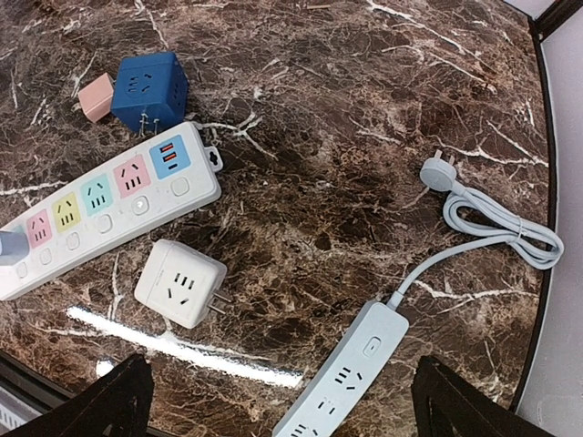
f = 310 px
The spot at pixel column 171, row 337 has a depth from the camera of 11.0 inches.
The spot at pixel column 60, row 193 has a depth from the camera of 10.4 inches.
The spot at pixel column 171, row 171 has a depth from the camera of 10.6 inches.
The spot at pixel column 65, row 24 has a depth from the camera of 12.8 inches.
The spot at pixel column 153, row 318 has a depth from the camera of 11.1 inches.
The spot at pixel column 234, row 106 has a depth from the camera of 12.2 inches.
